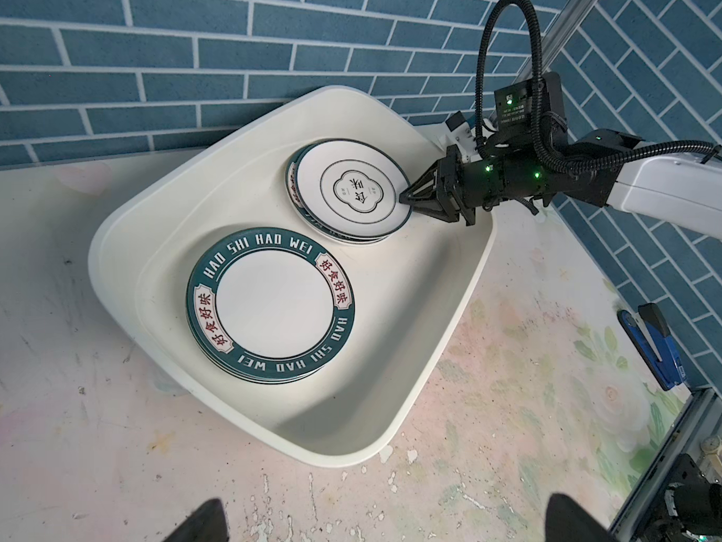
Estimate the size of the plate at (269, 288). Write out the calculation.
Physical span: about 17.8 cm
Opposite edges: (220, 239), (317, 369)
Apparent span = sqrt((317 - 220)^2 + (369 - 239)^2) = 162 px
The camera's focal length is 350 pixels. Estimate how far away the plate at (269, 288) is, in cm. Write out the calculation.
Distance = focal length * physical span / apparent span = 350 * 17.8 / 162 = 38.5 cm
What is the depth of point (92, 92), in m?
0.393
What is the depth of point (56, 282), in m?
0.360
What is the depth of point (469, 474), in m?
0.442
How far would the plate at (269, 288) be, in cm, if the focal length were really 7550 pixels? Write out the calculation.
Distance = focal length * physical span / apparent span = 7550 * 17.8 / 162 = 829.6 cm
